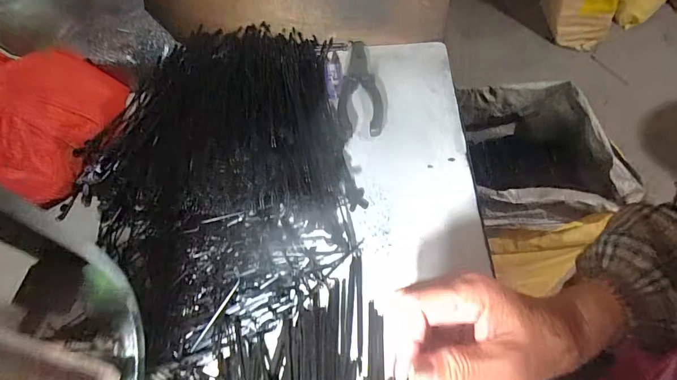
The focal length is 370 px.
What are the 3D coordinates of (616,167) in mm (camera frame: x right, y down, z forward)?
(459, -37, 615)

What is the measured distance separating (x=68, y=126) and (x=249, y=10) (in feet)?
0.855

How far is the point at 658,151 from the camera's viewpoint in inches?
58.88

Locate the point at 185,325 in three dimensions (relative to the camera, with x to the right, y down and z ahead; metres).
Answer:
(-0.124, 0.111, 0.303)

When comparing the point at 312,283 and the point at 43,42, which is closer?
the point at 312,283

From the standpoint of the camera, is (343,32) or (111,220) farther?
(343,32)

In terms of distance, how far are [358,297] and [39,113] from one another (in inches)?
15.39

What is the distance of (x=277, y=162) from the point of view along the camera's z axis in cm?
35.6

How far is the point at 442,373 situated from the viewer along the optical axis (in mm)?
210

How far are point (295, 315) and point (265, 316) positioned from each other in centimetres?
2.3

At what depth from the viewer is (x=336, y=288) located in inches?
12.39

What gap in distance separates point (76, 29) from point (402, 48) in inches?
16.19

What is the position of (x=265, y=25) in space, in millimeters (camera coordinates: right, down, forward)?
(-101, -226, 513)

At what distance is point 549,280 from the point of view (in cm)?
86.9

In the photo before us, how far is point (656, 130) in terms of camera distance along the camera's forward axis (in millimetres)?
1501

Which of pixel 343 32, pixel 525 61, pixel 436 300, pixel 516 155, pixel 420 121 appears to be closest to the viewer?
pixel 436 300

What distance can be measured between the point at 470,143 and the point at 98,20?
693 millimetres

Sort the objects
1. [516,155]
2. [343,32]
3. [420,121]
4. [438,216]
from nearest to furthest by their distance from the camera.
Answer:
[438,216], [420,121], [343,32], [516,155]

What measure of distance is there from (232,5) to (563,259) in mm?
776

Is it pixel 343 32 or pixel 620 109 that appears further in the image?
pixel 620 109

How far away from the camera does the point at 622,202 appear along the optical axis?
0.592 metres

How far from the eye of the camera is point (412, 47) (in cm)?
51.4

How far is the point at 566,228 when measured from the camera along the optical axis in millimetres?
629
